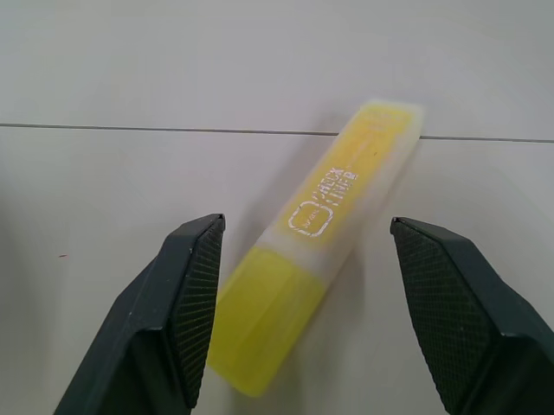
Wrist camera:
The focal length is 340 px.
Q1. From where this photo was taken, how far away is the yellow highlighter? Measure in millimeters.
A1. 106 millimeters

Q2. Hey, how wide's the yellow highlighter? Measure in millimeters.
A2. 27 millimeters

